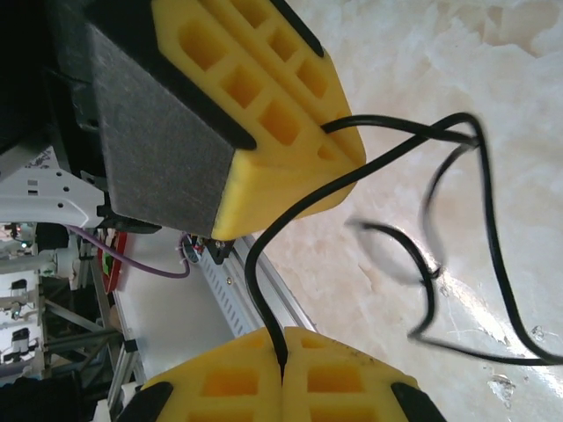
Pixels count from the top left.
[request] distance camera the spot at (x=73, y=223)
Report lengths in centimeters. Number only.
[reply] 37.5
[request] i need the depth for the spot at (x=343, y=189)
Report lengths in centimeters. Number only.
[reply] 9.2
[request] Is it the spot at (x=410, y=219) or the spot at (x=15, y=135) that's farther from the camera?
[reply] spot at (x=410, y=219)
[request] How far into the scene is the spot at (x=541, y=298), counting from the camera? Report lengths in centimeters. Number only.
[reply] 19.0
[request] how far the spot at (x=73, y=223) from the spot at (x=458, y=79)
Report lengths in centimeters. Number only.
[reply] 38.7
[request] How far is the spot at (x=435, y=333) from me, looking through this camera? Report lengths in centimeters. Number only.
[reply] 23.8
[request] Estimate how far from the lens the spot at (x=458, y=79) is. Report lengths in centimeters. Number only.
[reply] 22.5
